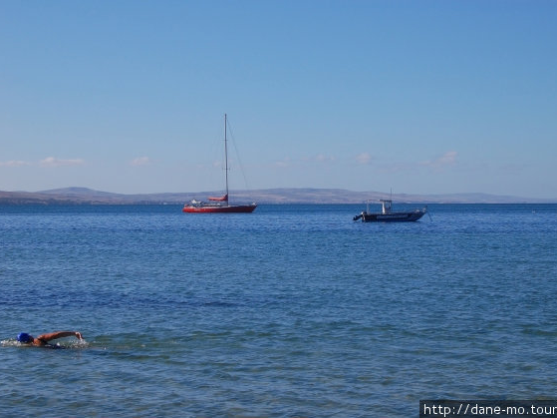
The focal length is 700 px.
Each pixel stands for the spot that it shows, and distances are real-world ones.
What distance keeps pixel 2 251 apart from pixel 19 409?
46.9 metres

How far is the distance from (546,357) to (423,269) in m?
23.6

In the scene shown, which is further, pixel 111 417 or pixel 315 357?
pixel 315 357

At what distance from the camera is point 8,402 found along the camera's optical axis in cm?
1511

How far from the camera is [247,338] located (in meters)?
21.0

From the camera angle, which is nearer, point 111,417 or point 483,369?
point 111,417

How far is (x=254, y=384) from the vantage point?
16139 millimetres

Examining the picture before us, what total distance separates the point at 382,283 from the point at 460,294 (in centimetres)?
525

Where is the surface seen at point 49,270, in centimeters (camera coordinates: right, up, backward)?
(-1382, -373, -4231)

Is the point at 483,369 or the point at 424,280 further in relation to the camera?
the point at 424,280

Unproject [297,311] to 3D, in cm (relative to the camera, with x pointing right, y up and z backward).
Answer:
(70, -380, -2580)

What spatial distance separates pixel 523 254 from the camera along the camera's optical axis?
174ft

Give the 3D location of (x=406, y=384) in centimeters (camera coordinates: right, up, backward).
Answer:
(293, -403, -1596)

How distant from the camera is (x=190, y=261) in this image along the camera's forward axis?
48439 mm

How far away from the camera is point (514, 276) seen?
37.6 meters

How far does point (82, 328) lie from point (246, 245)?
42.7 m

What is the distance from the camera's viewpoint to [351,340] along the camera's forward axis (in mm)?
20587

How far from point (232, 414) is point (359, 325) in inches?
371

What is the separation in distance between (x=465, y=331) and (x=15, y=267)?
104 feet

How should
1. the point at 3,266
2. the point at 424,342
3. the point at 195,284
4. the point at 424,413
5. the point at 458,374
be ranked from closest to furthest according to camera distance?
the point at 424,413
the point at 458,374
the point at 424,342
the point at 195,284
the point at 3,266

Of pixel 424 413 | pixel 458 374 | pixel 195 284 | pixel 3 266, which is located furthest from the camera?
pixel 3 266

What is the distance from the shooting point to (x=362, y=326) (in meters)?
22.7

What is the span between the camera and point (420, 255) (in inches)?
2066
